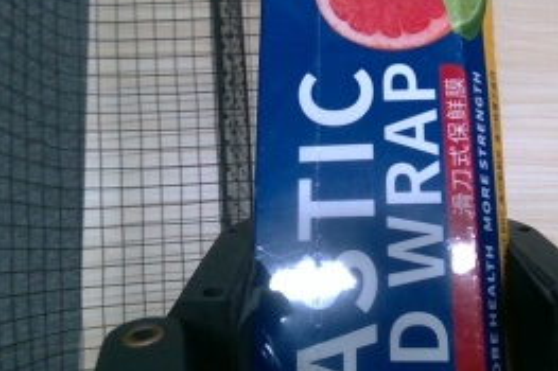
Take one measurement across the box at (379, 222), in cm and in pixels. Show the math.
True size ≈ 4.6 cm
Edge pixels: (255, 222), (503, 222)
Size in pixels = 503 - 255 = 248 px
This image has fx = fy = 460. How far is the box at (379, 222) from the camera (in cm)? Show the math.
Depth = focal length * true size / size in pixels = 460 * 4.6 / 248 = 8.5 cm
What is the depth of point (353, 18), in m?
0.093
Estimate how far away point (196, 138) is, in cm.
35.1
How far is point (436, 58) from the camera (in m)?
0.090
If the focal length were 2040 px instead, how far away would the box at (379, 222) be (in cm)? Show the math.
Depth = focal length * true size / size in pixels = 2040 * 4.6 / 248 = 37.8 cm
